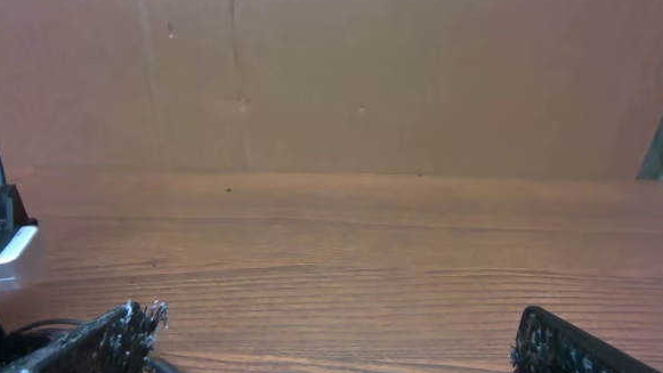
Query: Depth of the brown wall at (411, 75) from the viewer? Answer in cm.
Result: 57 centimetres
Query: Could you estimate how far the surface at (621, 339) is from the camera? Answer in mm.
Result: 312 millimetres
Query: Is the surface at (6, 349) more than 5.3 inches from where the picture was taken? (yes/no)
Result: yes
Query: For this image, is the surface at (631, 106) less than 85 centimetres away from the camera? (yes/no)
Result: yes
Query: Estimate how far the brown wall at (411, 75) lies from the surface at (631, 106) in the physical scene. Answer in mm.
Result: 348 millimetres
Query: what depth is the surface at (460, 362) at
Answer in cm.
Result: 29 centimetres
